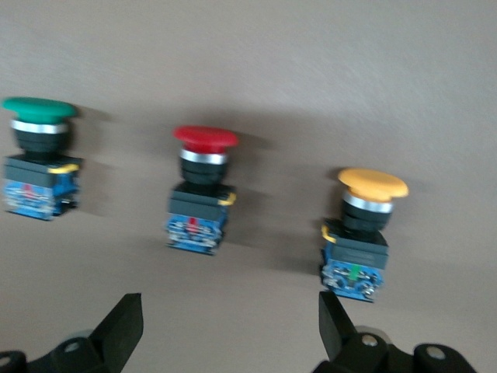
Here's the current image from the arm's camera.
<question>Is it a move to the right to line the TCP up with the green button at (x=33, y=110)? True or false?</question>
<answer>False.</answer>
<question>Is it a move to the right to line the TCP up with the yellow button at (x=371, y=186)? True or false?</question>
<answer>True.</answer>
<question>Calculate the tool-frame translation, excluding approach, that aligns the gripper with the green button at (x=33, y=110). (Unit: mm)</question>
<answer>Left by 124 mm; up by 105 mm.</answer>
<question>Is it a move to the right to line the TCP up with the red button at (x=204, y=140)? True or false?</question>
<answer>False.</answer>
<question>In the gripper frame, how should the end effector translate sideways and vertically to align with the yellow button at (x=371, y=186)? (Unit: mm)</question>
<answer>Right by 81 mm; up by 59 mm.</answer>
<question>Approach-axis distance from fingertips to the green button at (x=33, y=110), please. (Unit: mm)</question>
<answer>35 mm.</answer>
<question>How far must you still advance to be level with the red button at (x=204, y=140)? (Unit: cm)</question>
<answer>2.2 cm.</answer>
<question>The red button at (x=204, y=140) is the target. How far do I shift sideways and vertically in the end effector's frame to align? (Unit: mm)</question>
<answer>Left by 16 mm; up by 85 mm.</answer>
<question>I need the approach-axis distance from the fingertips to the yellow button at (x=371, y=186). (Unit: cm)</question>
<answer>1.7 cm.</answer>
